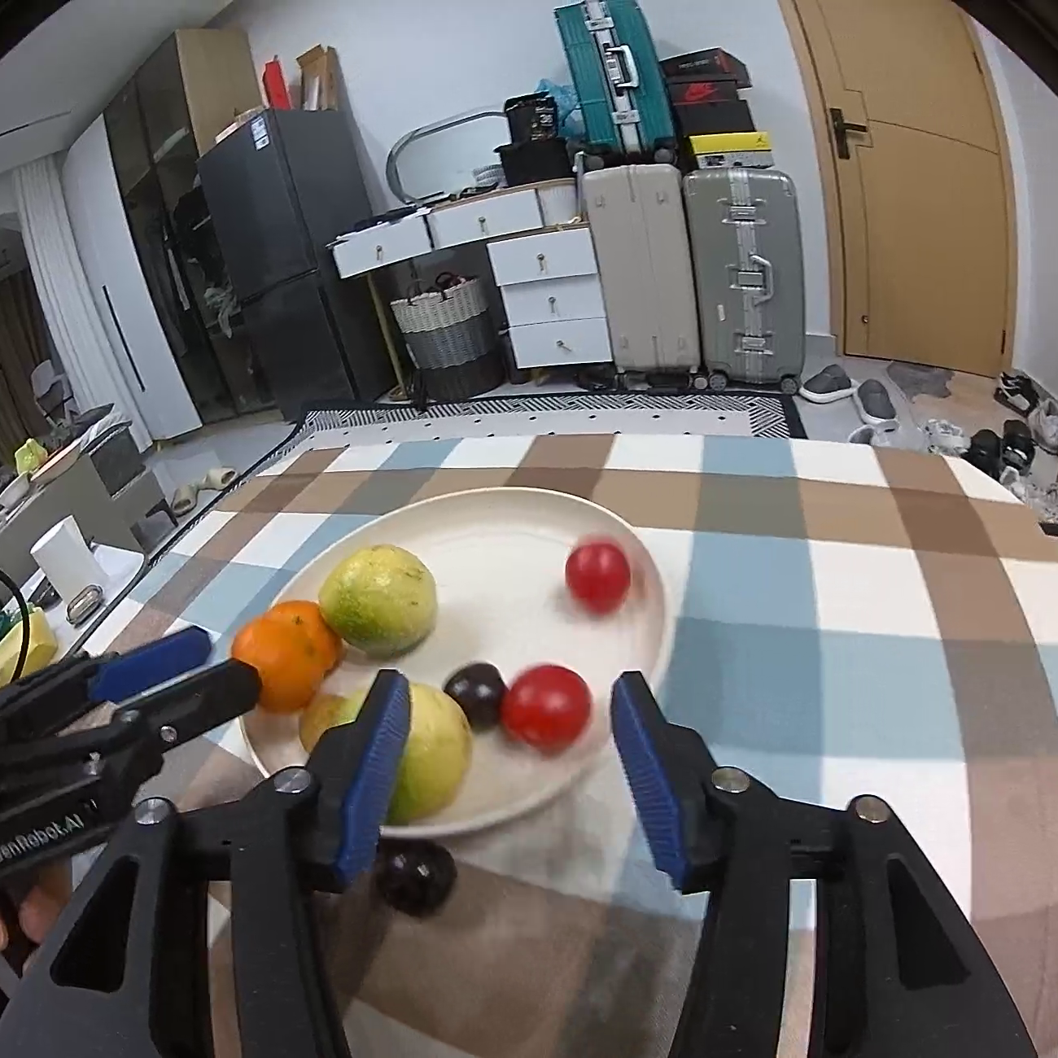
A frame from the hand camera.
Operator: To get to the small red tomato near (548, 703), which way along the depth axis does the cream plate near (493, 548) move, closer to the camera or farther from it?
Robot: closer
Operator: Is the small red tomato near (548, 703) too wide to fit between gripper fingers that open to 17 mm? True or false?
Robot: true
